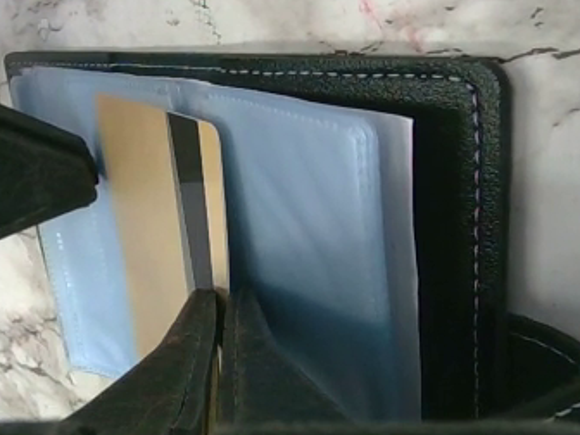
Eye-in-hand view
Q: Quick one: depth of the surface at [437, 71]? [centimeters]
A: 10.0
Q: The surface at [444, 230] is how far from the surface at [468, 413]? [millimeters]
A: 31
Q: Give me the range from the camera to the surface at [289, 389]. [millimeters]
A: 90
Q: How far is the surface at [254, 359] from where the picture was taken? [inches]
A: 4.0
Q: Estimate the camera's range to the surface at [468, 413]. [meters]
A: 0.111
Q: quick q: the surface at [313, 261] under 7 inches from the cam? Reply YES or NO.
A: YES
